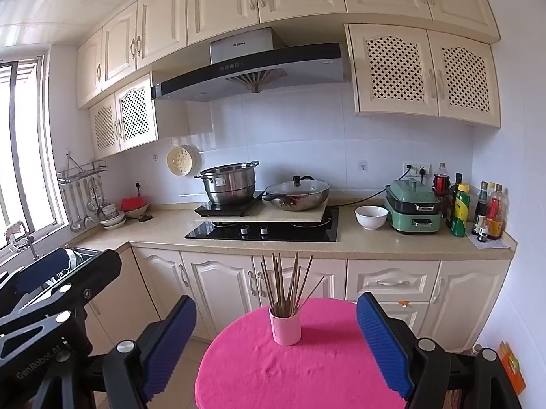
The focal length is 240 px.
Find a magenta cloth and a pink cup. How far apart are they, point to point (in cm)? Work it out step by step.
Magenta cloth: at (295, 391), depth ≈ 48.1 cm
Pink cup: at (286, 326), depth ≈ 59.6 cm
Gap across the image ≈ 13.2 cm
Depth gap = 59.6 − 48.1 = 11.5 cm
Straight-line distance = √(gap across the image² + depth gap²) = √(13.2² + 11.5²) = 17.5 cm
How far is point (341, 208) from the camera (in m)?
1.365
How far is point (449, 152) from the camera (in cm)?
110.7
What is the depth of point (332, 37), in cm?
91.1
